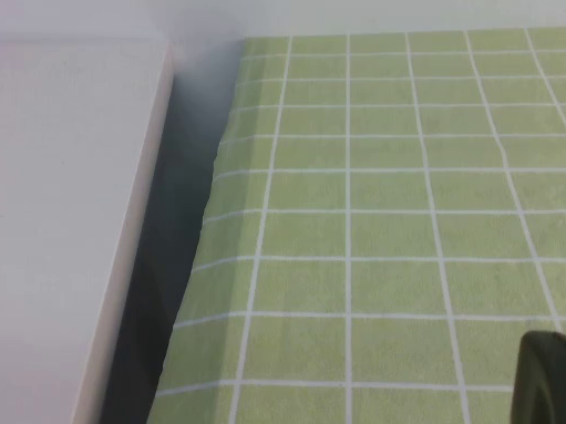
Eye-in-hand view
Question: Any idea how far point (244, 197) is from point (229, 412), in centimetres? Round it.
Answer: 16 centimetres.

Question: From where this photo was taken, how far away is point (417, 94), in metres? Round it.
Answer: 0.50 metres.

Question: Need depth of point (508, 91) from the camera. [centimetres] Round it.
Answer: 50 centimetres.

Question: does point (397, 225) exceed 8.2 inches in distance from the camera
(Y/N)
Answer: Y.

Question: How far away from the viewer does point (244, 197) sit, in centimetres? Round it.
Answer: 42 centimetres.

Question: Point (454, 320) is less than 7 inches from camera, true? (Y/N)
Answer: N.

